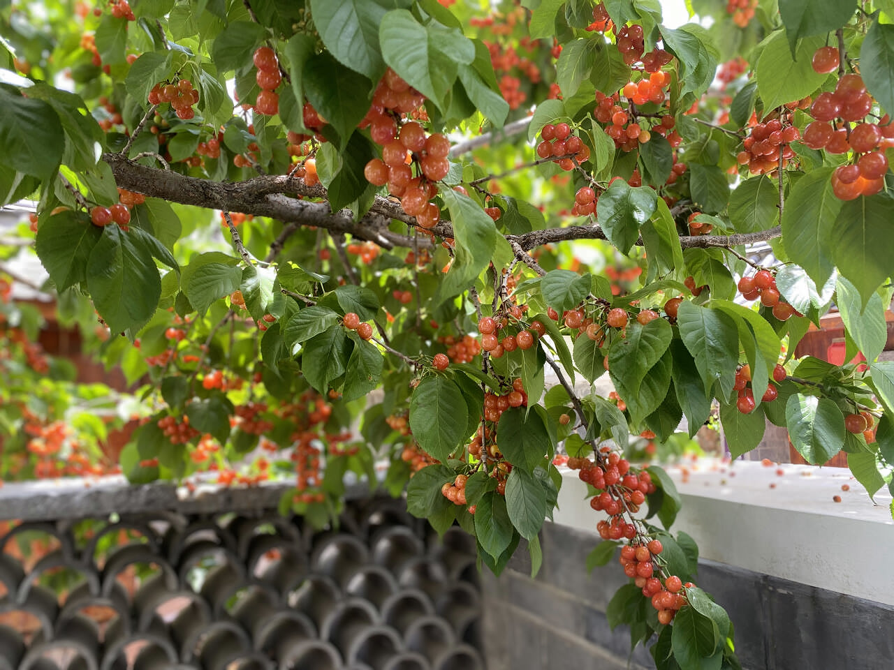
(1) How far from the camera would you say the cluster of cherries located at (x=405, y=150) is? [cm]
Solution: 69.3 cm.
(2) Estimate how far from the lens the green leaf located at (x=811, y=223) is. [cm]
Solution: 72.5 cm.
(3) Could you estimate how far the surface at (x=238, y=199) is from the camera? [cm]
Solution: 96.9 cm.
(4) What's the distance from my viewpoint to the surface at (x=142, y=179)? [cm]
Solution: 91.0 cm.
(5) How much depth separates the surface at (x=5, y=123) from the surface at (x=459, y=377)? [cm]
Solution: 22.7 cm.
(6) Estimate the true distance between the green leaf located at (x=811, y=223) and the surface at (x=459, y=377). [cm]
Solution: 34.1 cm.
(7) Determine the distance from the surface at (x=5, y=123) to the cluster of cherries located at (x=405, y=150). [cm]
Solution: 28.4 cm.
